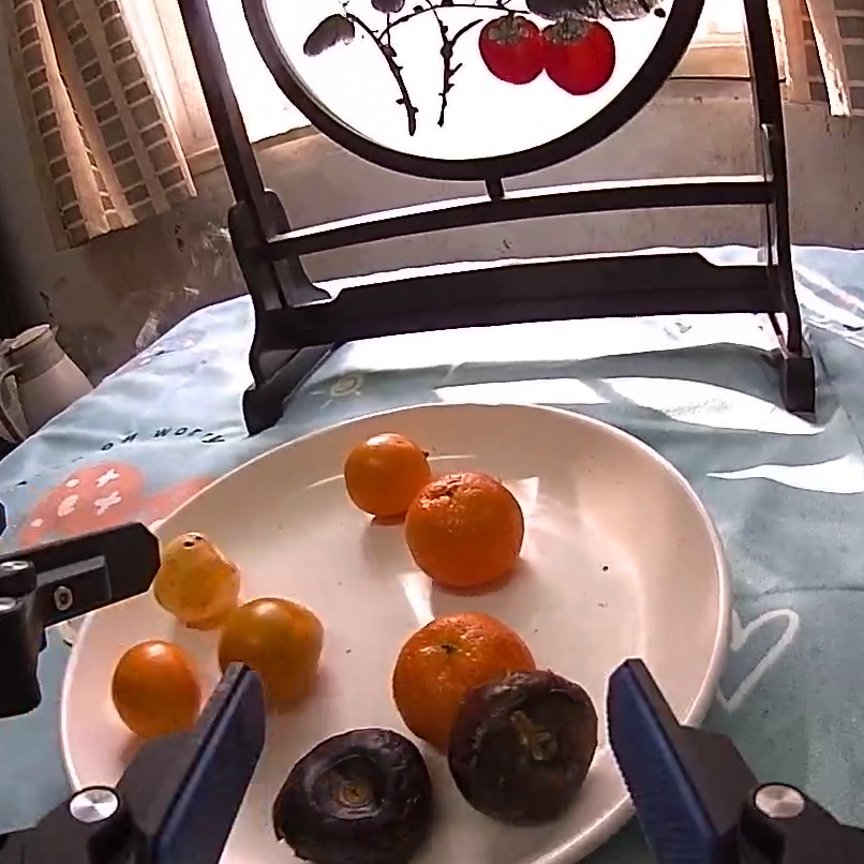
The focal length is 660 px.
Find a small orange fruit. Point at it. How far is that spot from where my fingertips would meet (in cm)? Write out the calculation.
Where the fingertips would meet: pixel (447, 687), depth ≈ 12.9 cm
Small orange fruit: pixel (451, 655), depth ≈ 19.1 cm
Ahead = object depth - fingertip depth = 19.1 - 12.9 = 6.2 cm
Right of the fingertips ≈ 0.2 cm
Down from the fingertips ≈ 0.7 cm
Distance = sqrt(ahead^2 + right^2 + down^2) = sqrt(6.2^2 + 0.2^2 + 0.7^2) = 6.2 cm
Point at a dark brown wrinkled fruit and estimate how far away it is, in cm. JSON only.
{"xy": [523, 742], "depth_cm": 16.2}
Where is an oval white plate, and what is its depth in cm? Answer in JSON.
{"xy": [619, 577], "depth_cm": 24.5}
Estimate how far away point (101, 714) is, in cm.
22.1
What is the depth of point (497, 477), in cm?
31.2
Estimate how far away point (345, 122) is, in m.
0.38
